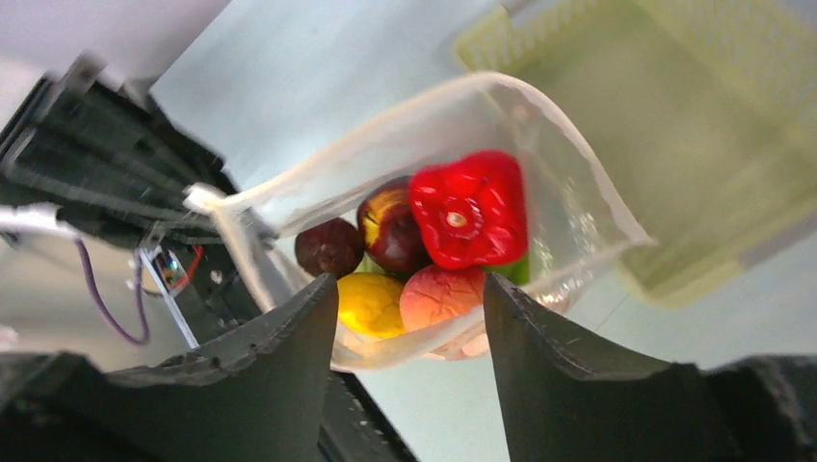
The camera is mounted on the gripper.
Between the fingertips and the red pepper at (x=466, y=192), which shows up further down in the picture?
the fingertips
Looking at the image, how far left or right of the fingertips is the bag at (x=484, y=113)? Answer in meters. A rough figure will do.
right 0.04
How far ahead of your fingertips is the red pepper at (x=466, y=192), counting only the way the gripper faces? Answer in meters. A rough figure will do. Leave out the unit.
0.08
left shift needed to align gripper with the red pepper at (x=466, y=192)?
no
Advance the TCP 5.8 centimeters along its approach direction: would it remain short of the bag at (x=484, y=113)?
yes
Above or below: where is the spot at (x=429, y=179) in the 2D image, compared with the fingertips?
above
